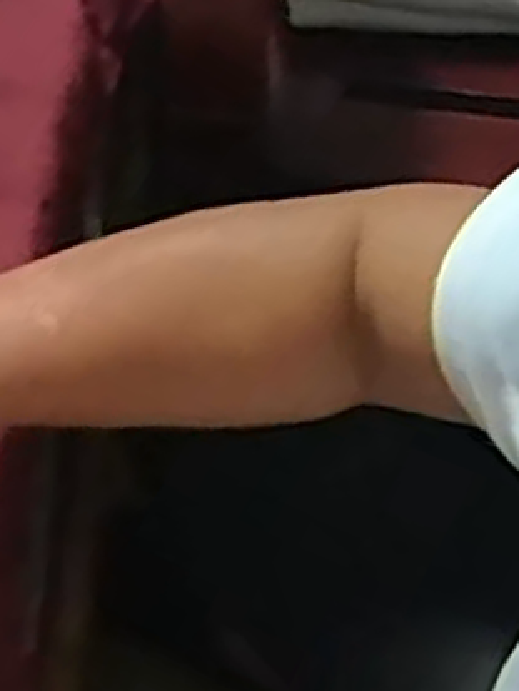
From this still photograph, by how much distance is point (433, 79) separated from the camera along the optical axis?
778 mm

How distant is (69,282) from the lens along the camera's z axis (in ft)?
1.505

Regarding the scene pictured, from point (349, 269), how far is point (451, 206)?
45 millimetres

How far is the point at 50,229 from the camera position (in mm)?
589

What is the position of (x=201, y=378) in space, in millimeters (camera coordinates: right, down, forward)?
(-21, 11, 464)

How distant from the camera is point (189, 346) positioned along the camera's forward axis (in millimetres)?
457

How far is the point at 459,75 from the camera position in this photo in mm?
782

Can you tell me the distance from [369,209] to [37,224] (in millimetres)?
186

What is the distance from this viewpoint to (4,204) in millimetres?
589

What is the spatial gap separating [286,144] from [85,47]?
0.133 meters

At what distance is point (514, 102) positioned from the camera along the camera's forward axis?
2.568 feet

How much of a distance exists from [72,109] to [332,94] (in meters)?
0.201

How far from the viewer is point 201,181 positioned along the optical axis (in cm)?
70.6

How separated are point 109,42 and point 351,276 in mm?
272

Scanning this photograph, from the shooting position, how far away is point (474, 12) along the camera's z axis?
766 mm

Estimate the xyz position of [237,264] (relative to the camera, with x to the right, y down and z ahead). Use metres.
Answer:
(-0.008, -0.029, 0.461)

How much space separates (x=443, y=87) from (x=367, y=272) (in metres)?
0.356

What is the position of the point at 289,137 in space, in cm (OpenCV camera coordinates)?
(1.8, -11.8, 71.8)
